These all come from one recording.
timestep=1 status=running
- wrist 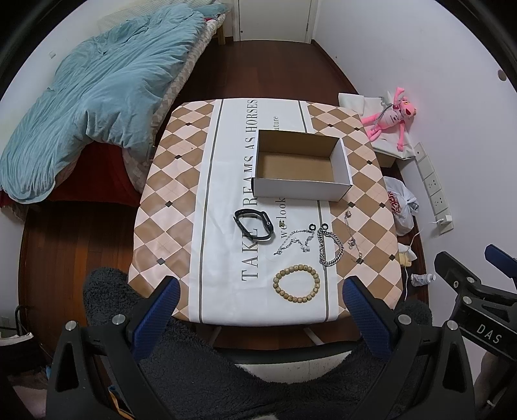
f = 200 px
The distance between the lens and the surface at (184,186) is sixteen inches.
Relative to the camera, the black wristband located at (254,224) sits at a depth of fifteen inches.
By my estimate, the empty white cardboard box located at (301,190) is fourteen inches from the camera.
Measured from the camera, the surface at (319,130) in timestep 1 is eighteen inches away.
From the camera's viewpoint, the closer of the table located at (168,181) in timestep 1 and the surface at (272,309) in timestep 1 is the surface at (272,309) in timestep 1.
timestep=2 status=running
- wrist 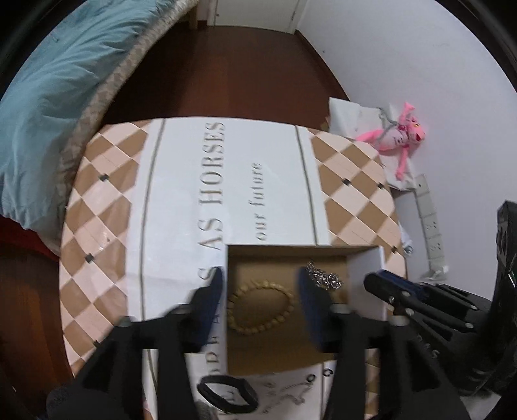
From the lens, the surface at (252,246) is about seven inches away.
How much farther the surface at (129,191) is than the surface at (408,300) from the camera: five inches.
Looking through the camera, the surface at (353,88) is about thirty-seven inches away.
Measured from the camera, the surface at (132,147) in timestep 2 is ten inches away.
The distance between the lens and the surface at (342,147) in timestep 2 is thirteen inches.
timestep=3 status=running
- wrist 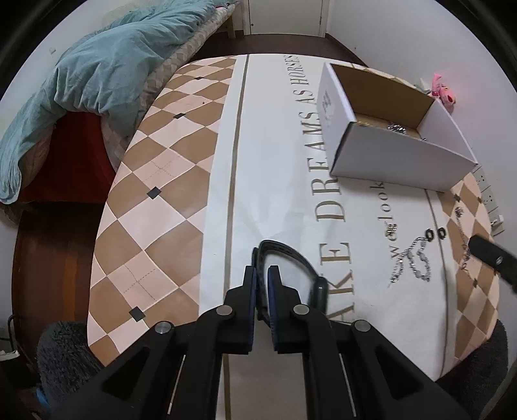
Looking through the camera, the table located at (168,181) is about seven inches away.
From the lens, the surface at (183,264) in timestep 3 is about six inches away.
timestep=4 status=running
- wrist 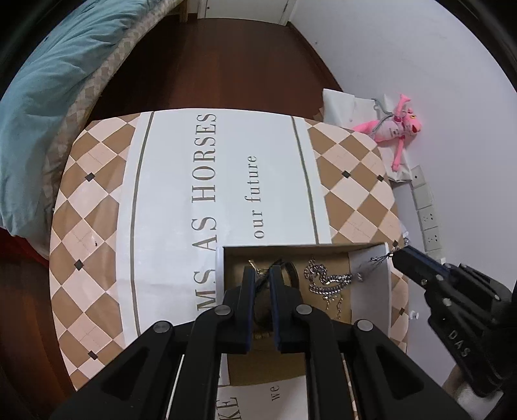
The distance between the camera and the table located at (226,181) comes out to nine inches.
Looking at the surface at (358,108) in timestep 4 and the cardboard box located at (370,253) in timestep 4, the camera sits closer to the cardboard box located at (370,253) in timestep 4.
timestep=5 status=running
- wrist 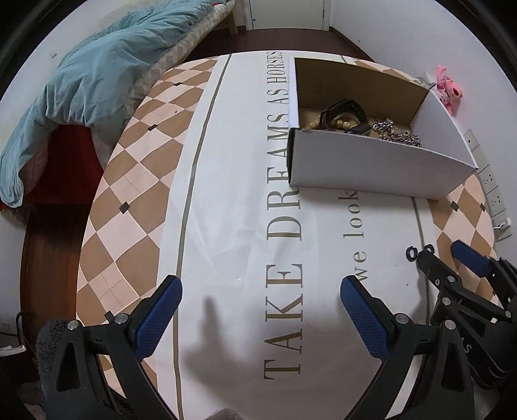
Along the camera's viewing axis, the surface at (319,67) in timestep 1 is fifty-five inches out.
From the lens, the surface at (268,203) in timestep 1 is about fifteen inches away.
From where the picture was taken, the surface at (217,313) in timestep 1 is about twelve inches away.
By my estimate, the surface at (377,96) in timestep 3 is seven inches from the camera.
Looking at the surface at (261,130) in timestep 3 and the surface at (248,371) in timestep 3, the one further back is the surface at (261,130) in timestep 3.
